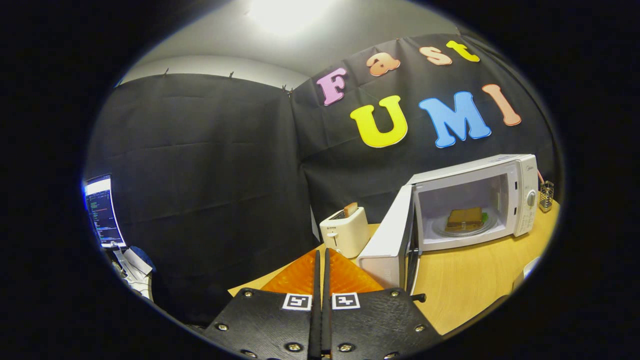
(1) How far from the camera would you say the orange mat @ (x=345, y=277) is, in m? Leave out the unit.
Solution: 0.093
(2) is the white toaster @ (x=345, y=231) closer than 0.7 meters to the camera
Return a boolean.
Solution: True
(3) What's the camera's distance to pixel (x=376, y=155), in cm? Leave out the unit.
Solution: 85.5
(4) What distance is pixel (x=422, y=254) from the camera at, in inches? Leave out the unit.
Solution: 15.5
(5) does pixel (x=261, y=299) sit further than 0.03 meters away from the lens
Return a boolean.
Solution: True
